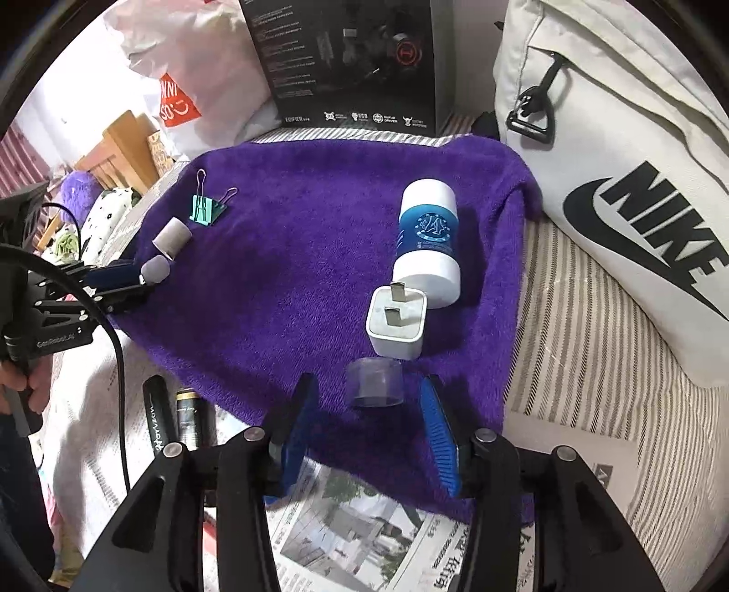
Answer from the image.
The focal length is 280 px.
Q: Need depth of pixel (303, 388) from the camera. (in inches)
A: It's roughly 4.0 in from the lens.
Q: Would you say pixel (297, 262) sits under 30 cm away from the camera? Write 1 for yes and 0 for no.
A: 1
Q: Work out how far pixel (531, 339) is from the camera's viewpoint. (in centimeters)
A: About 14.6 cm from the camera.
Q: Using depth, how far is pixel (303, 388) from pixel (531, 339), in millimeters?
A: Approximately 129 mm.
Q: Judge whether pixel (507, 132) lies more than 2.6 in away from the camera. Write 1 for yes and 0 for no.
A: 1
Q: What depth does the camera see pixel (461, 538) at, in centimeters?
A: Depth: 10.0 cm.
